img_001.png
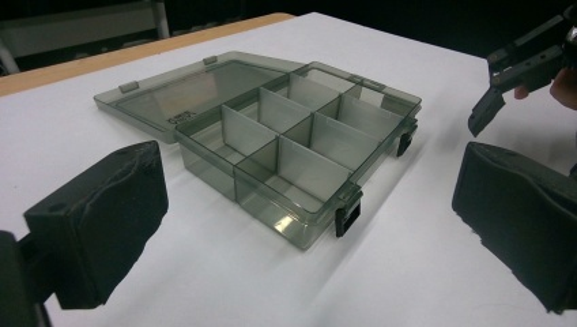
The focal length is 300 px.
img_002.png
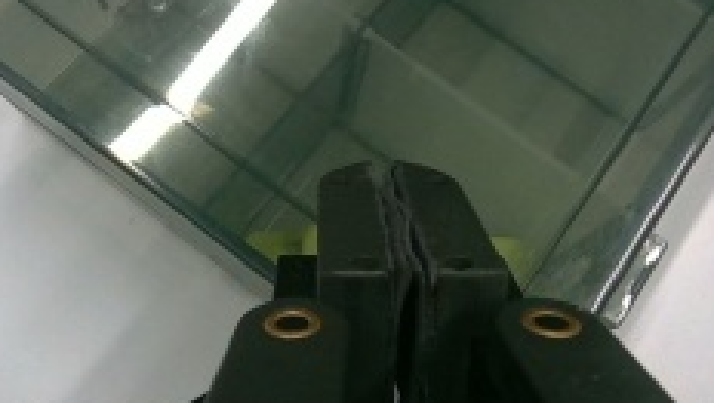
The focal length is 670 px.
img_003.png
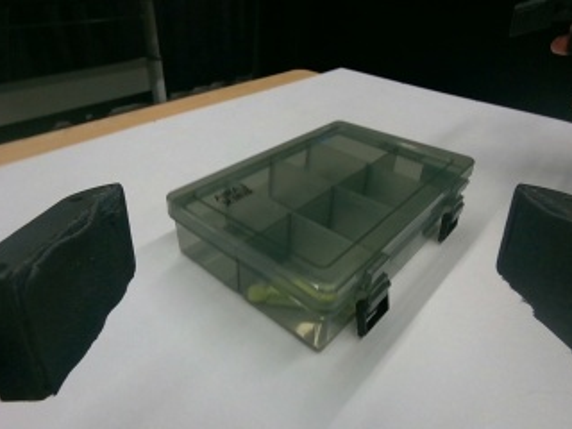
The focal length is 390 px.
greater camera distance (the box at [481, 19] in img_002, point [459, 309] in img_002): The box at [481, 19] in img_002
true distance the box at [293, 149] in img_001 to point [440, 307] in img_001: 13.9 centimetres
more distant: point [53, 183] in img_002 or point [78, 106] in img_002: Point [53, 183] in img_002
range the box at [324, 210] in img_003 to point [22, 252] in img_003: 23.3 centimetres
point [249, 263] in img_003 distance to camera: 21.5 centimetres
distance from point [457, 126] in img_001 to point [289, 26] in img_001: 37.8 centimetres
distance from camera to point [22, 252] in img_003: 6.1 centimetres
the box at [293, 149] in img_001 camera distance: 22.2 centimetres
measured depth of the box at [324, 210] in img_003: 28.4 centimetres
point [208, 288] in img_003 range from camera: 25.0 centimetres
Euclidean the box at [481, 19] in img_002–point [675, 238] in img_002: 7.6 centimetres
